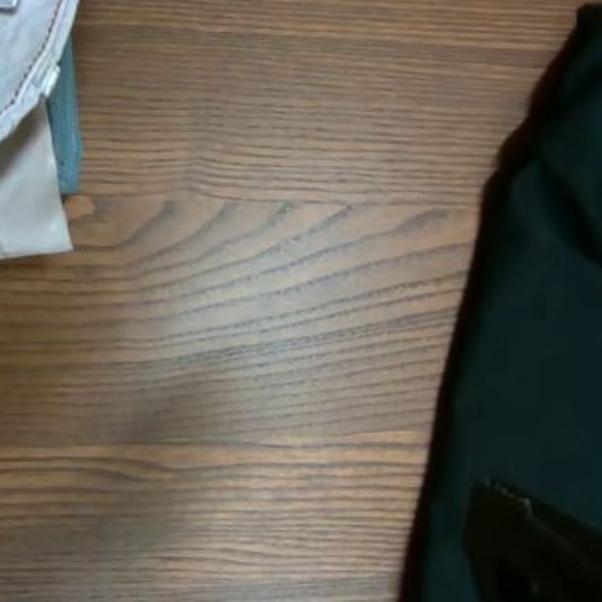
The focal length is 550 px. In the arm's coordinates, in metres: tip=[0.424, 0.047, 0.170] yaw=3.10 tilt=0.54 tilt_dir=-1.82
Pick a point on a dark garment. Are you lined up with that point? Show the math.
Dark garment: pixel (596, 410)
Spot straight below the gripper: (176, 393)
Error right in the picture ≈ 0.227 m
Error up in the picture ≈ -0.010 m
Picture right, in the arm's axes = (cos(yaw), sin(yaw)) = (cos(3.10), sin(3.10)) = (-0.999, 0.042)
Picture up, in the arm's axes = (-sin(yaw), cos(yaw)) = (-0.042, -0.999)
Move = error right × picture right + error up × picture up = 0.227 × (-0.999, 0.042) + (-0.010) × (-0.042, -0.999) = (-0.226, 0.020) m
Goal = tip + move = (0.424, 0.047) + (-0.226, 0.020) = (0.198, 0.067) m
Distance to move = √((-0.226)² + 0.020²) = 0.227 m
Lined up (within 0.02 m)? 0.227 ≥ 0.02, so no
